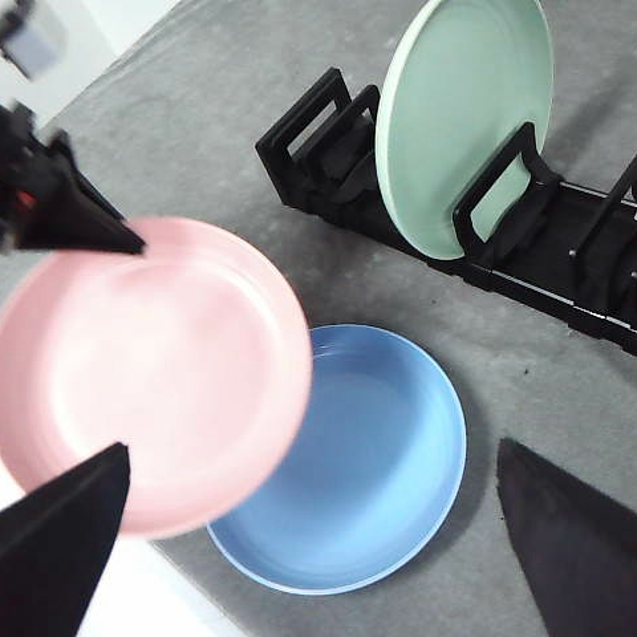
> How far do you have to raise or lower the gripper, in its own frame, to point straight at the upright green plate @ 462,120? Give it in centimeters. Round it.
Up by 5 cm
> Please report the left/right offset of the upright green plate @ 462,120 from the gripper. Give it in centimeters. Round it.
Right by 11 cm
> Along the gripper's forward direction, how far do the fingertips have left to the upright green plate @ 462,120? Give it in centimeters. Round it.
Approx. 37 cm
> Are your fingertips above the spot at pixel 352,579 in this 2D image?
Yes
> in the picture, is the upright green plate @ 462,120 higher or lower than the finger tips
Higher
